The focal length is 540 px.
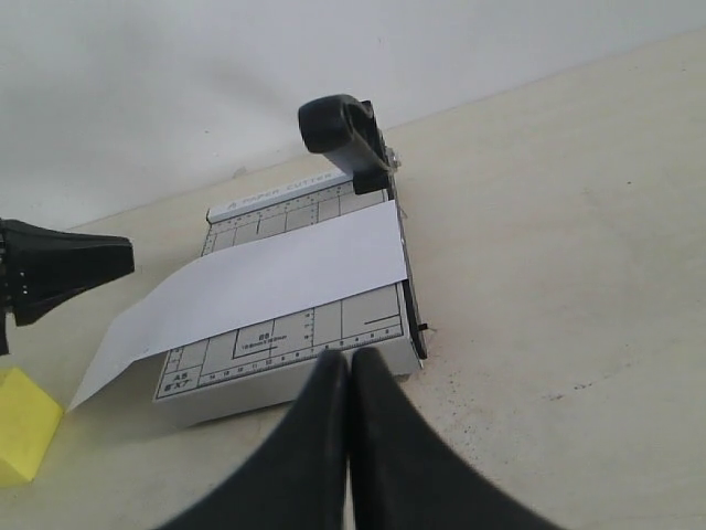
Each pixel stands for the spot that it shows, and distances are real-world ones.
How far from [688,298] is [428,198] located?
228mm

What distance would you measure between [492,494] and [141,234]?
625 mm

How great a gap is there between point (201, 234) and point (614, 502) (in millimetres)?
455

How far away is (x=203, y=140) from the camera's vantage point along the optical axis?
2.073ft

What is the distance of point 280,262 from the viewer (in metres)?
0.43

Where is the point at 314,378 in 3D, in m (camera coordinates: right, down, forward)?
(-0.007, 0.026, 0.101)

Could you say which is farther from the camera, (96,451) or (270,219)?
(270,219)

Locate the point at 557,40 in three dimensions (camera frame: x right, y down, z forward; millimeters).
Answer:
(216, -209, 573)

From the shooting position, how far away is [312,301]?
380mm

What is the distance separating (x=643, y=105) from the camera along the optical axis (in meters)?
0.50

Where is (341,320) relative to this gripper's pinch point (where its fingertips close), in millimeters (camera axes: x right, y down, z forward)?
(-6, 21, 237)

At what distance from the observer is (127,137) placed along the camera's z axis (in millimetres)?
626

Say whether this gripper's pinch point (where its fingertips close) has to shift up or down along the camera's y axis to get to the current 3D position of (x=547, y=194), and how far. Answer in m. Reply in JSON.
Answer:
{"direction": "up", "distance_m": 0.069}

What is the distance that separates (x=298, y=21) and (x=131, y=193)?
0.30 metres

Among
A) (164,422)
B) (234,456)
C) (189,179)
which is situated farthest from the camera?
(189,179)

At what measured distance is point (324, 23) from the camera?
0.55 meters

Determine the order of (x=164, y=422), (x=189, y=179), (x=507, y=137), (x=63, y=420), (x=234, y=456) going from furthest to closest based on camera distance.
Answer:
(x=189, y=179)
(x=507, y=137)
(x=63, y=420)
(x=164, y=422)
(x=234, y=456)

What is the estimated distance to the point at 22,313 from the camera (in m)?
0.29

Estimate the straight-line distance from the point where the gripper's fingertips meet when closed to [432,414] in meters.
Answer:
0.22

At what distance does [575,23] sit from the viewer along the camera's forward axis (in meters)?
0.56

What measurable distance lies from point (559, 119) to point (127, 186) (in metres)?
0.50

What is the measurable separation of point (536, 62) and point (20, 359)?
59.8cm

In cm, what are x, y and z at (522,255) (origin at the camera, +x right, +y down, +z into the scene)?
(12.6, 1.1, 40.2)

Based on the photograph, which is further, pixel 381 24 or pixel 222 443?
pixel 381 24

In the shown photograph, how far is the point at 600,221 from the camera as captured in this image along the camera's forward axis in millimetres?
403

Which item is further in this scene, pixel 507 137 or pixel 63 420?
pixel 507 137

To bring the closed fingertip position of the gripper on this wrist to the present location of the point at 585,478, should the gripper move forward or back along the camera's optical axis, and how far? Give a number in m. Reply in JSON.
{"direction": "forward", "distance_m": 0.150}
